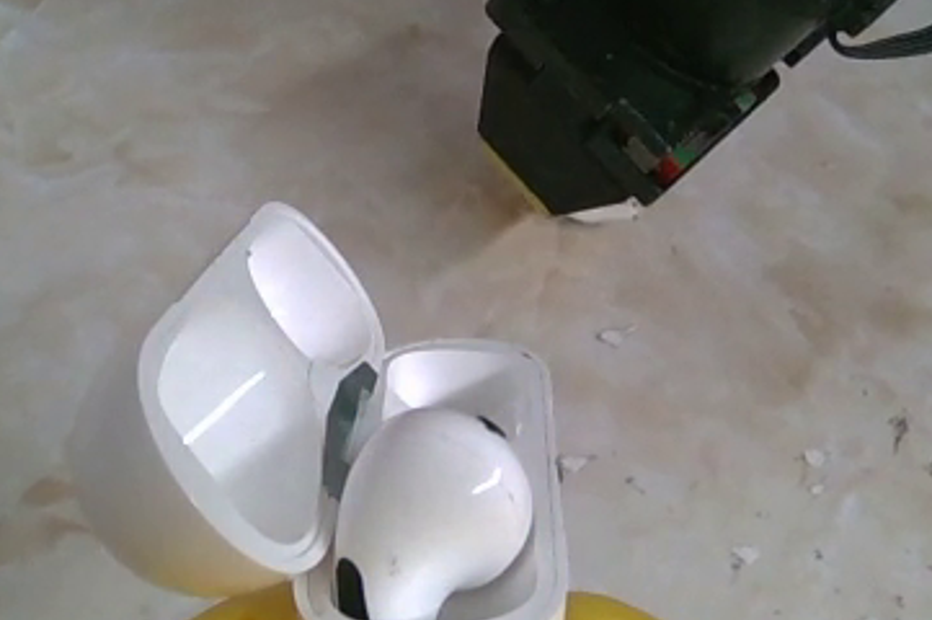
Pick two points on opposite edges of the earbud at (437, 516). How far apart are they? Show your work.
Real size ≈ 1.5 cm
Endpoints: (339, 516), (530, 516)
Size in pixels = 530 - 339 = 191 px
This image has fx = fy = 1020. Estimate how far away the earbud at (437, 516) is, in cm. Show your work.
Depth = focal length · real size / size in pixels = 1020 · 1.5 / 191 = 8.0 cm
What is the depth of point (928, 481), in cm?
32.2
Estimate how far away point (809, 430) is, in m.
0.324
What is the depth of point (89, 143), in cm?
32.5
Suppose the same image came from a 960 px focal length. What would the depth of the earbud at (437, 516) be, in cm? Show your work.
Depth = focal length · real size / size in pixels = 960 · 1.5 / 191 = 7.5 cm
